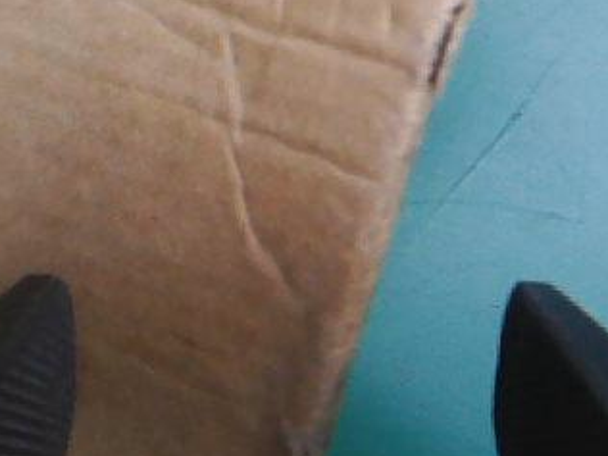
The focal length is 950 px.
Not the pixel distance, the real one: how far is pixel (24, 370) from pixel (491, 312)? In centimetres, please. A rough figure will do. 15 centimetres.
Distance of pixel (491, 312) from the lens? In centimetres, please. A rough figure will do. 23 centimetres.
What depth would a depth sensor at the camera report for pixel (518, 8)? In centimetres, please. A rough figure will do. 21 centimetres.
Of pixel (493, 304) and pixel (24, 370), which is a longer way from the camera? Pixel (493, 304).
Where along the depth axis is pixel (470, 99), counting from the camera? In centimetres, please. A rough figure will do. 22 centimetres.
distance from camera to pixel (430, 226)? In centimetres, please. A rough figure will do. 22 centimetres.
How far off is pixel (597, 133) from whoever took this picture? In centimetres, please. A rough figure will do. 22 centimetres.
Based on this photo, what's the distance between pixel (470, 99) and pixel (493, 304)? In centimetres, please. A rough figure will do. 5 centimetres.
